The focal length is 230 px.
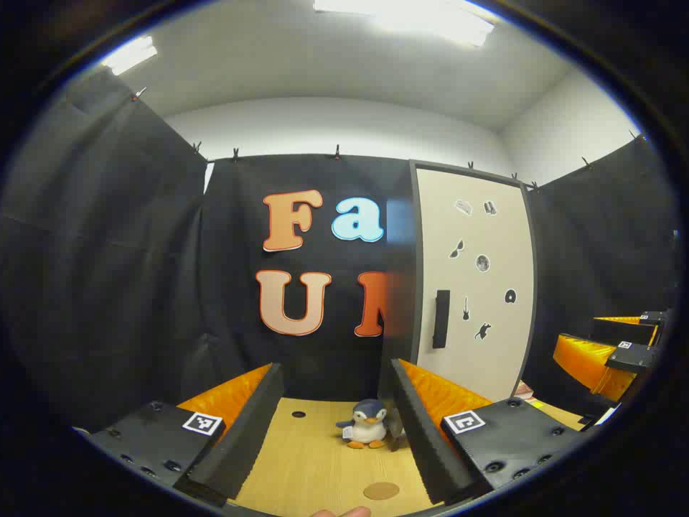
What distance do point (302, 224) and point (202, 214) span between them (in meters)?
0.48

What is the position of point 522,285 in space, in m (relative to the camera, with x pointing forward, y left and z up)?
(0.486, -0.488, -0.081)

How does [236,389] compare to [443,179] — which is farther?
[443,179]

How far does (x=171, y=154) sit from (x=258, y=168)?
47.4 centimetres

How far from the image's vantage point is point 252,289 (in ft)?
2.99

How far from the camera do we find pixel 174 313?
2.192 ft

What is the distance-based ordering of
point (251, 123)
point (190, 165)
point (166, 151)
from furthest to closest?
point (251, 123), point (190, 165), point (166, 151)

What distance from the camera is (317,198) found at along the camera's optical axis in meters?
1.03

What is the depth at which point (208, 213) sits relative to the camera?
0.91 meters

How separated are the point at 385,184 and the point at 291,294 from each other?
74.1cm

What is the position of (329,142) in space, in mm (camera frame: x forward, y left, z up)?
(1624, 118, 1047)

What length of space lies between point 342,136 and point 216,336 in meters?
1.80

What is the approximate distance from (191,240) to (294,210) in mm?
486

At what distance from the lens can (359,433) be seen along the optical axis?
1.635 ft

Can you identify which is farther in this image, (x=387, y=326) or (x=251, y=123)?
(x=251, y=123)

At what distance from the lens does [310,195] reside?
103.2 centimetres

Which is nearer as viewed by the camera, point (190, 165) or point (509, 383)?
point (509, 383)

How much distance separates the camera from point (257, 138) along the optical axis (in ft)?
5.14

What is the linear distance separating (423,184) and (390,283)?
0.40 m

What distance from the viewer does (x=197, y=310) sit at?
31.09 inches

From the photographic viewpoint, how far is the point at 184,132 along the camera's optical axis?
150.1 centimetres

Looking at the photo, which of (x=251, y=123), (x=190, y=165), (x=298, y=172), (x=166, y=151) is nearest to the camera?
(x=166, y=151)

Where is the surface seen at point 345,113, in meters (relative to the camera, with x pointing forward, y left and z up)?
(1.712, -0.017, 1.504)
